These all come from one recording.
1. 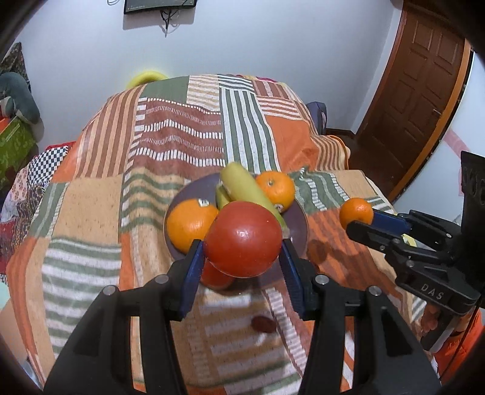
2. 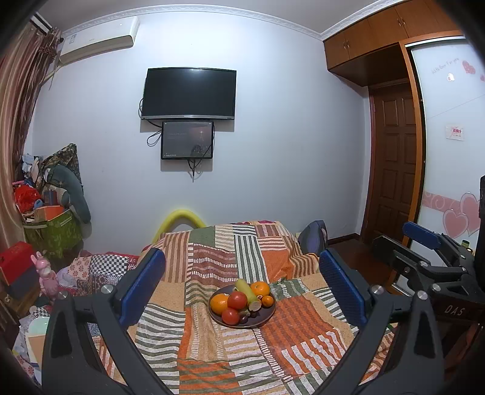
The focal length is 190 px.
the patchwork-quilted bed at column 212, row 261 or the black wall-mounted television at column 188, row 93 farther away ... black wall-mounted television
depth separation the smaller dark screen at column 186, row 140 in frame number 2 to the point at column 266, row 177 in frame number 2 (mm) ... 335
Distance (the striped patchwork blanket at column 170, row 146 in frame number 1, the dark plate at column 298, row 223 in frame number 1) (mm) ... 241
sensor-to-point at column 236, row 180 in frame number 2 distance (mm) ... 1549
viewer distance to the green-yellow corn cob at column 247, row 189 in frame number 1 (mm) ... 213
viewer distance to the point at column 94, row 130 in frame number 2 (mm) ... 1096
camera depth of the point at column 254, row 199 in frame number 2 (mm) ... 1635
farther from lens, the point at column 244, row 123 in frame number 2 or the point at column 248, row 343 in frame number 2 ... point at column 244, row 123 in frame number 2
